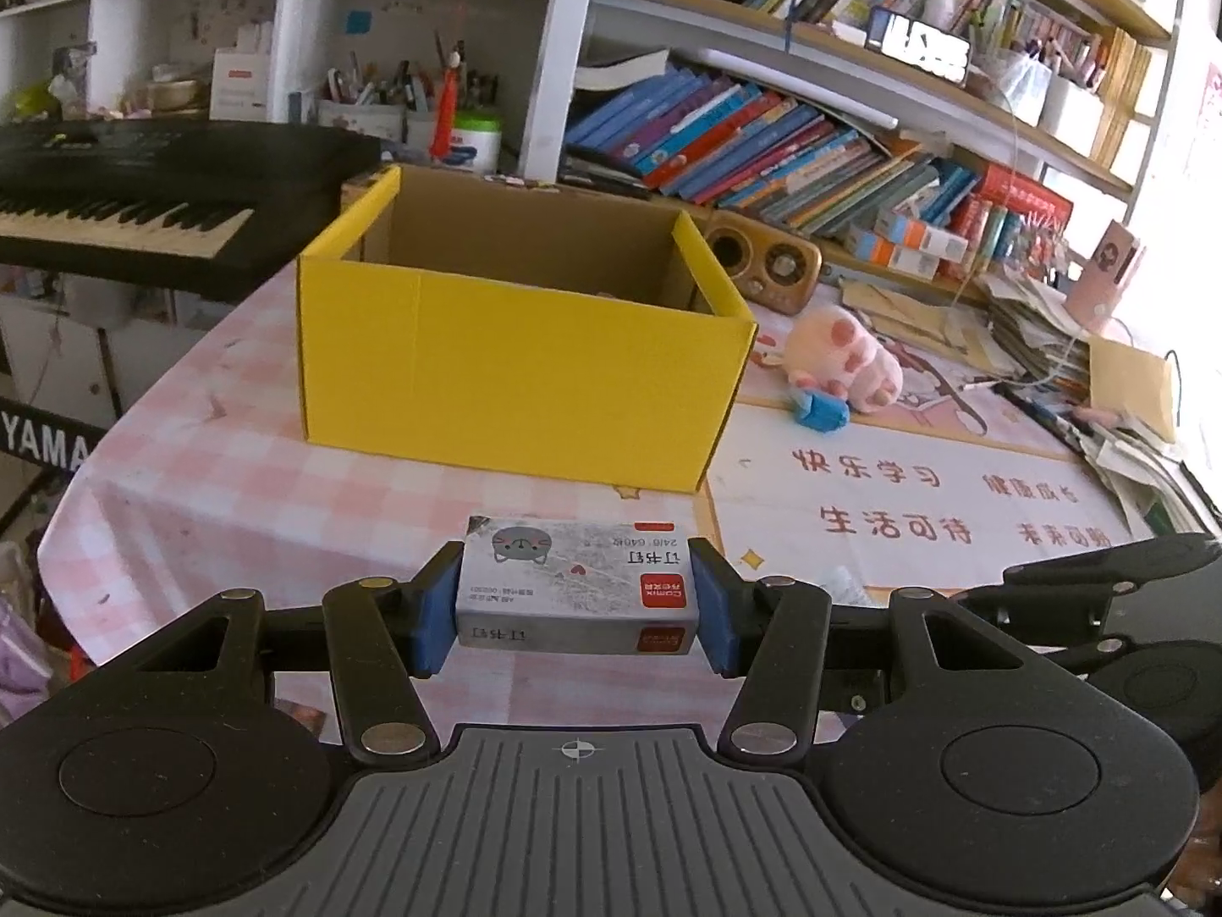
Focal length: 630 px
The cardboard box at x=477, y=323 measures 23cm across.
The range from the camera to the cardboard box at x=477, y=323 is 31cm.
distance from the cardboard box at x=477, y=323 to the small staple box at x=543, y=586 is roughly 20cm
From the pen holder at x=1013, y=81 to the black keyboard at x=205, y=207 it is 103cm.
